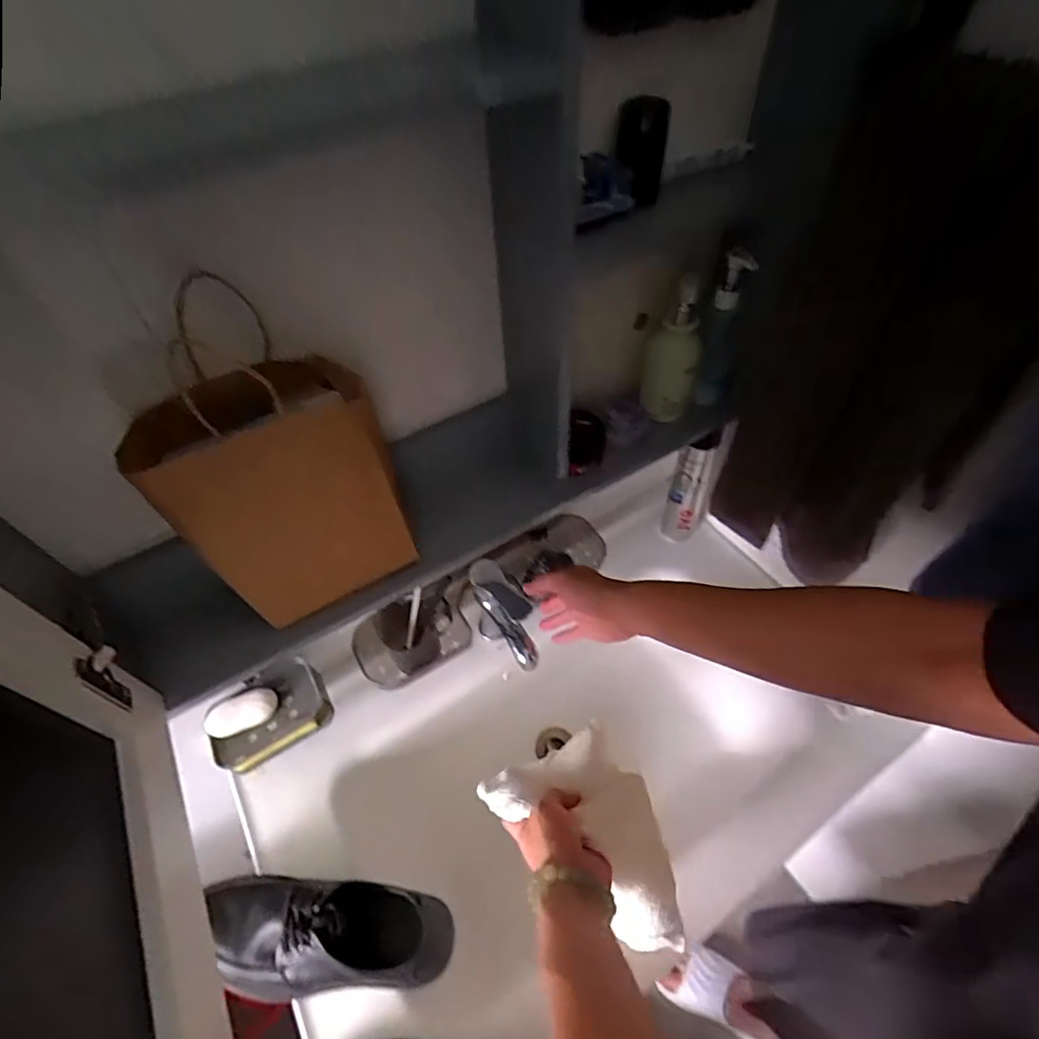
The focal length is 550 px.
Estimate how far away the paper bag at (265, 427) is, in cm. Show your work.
Opposite edges: (174, 311), (418, 558)
Actual span across the view ≈ 29.2 cm
Span in the image = √((418 − 174)² + (558 − 311)²) = 347 px
Depth = focal length × actual span ÷ span in the image = 550 × 29.2 ÷ 347 = 46.3 cm
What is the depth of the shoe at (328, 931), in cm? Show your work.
Opposite edges: (215, 947), (453, 917)
Actual span across the view ≈ 23.9 cm
Span in the image = √((453 − 215)² + (947 − 917)²) = 240 px
Depth = focal length × actual span ÷ span in the image = 550 × 23.9 ÷ 240 = 54.8 cm
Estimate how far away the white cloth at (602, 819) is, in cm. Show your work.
Opposite edges: (501, 770), (683, 951)
Actual span across the view ≈ 25.8 cm
Span in the image = √((683 − 501)² + (951 − 770)²) = 257 px
Depth = focal length × actual span ÷ span in the image = 550 × 25.8 ÷ 257 = 55.2 cm
